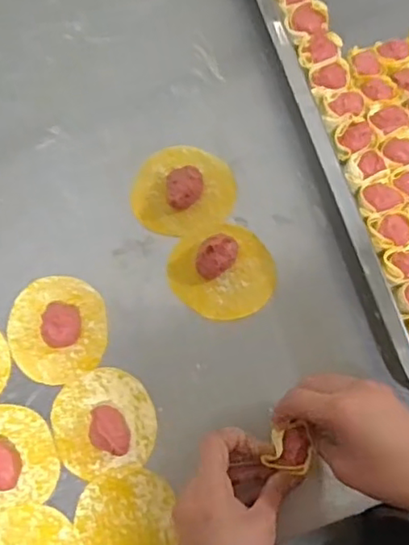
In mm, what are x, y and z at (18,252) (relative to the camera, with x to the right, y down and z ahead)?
(-160, -16, 545)

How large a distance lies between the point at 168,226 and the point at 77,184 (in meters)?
0.094

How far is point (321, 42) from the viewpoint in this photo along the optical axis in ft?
1.734

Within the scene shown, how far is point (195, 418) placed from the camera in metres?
0.488

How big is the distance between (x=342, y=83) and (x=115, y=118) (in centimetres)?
20.0

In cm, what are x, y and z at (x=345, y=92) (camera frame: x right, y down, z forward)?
(11.7, -14.8, 51.5)

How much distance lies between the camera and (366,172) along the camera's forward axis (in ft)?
1.618

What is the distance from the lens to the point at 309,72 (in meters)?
0.521

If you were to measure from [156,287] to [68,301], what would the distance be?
7.2 centimetres

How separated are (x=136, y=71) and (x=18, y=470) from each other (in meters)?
0.359

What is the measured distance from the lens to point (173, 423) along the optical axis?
1.596ft

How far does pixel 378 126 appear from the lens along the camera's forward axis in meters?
0.506

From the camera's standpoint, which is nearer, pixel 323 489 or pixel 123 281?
pixel 323 489

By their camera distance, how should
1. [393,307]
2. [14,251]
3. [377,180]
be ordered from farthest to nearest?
[14,251]
[377,180]
[393,307]

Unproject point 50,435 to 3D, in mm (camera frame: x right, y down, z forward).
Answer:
(-121, 129, 490)

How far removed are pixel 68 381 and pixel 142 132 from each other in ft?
0.740

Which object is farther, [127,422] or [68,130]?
[68,130]

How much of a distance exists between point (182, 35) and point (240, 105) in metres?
0.090

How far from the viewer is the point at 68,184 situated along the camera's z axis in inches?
21.86

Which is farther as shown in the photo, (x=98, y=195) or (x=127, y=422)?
(x=98, y=195)

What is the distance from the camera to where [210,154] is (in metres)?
0.549

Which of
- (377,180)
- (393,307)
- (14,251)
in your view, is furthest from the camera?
(14,251)

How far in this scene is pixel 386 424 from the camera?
38.2 cm
